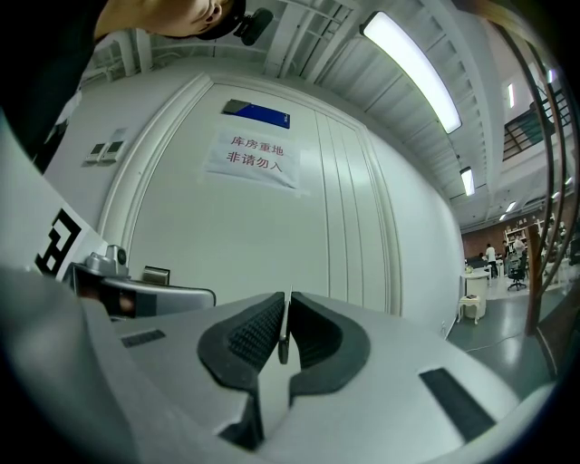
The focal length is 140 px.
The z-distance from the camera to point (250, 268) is 33 cm.
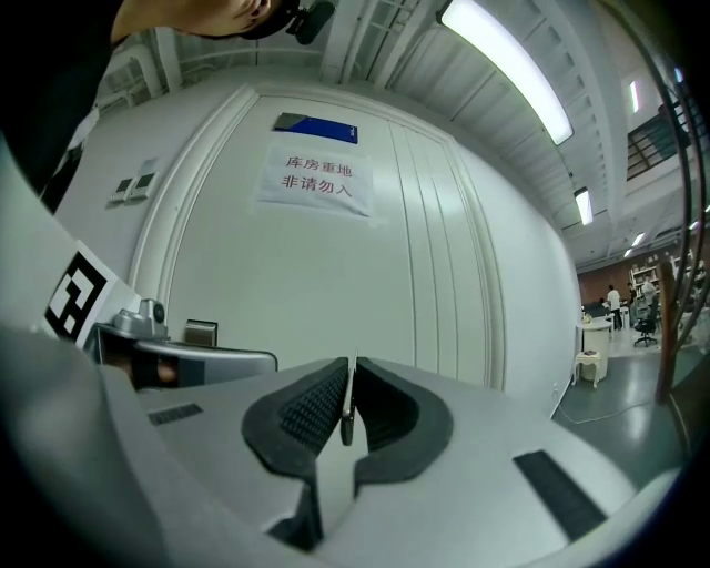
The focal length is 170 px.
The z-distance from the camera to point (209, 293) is 27 cm.
